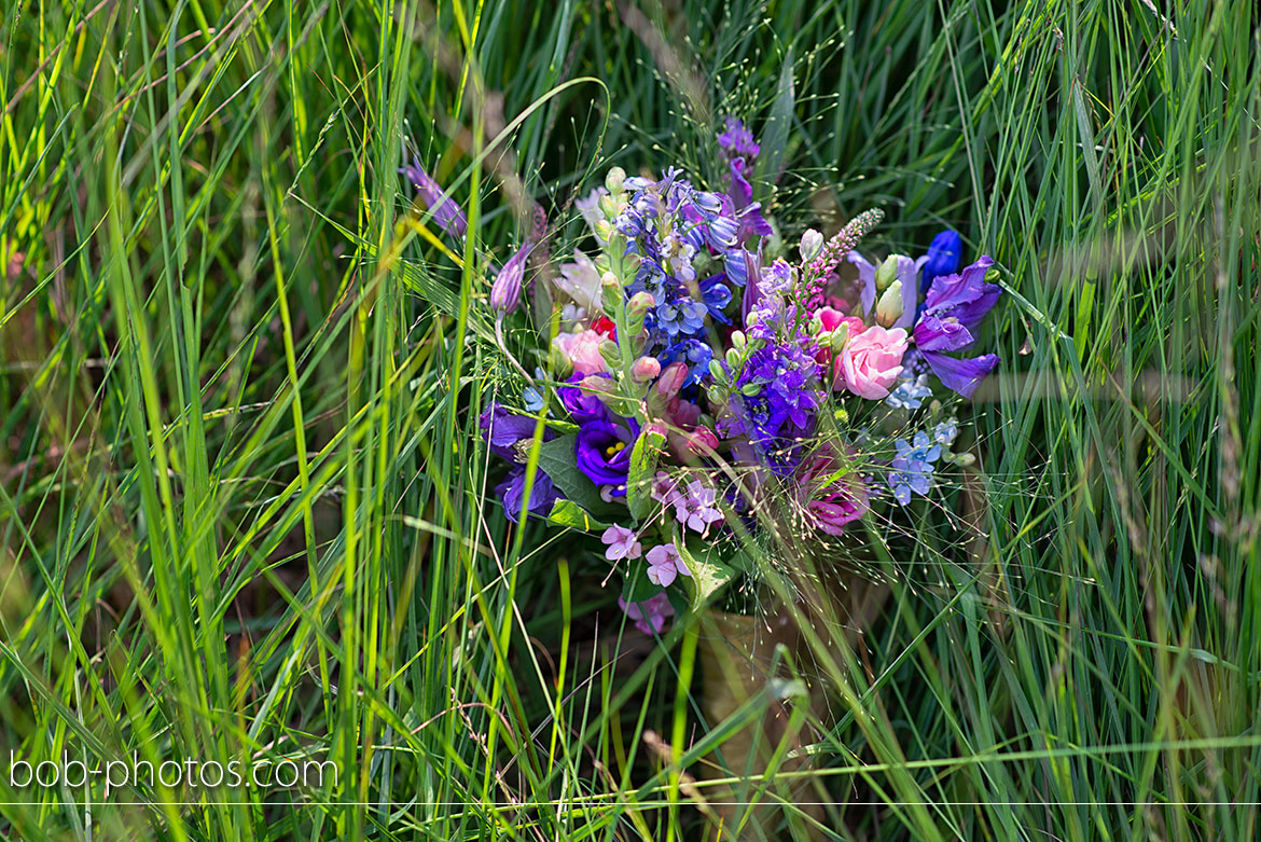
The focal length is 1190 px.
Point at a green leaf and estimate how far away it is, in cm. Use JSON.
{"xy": [776, 134], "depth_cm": 71.5}
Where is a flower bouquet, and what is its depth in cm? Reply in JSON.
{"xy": [733, 392], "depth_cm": 59.0}
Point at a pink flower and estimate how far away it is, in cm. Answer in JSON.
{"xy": [831, 493], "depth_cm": 60.1}
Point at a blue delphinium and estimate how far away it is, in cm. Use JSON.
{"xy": [676, 253], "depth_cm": 58.9}
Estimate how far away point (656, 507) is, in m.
0.602
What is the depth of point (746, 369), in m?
0.586
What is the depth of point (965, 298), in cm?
63.3
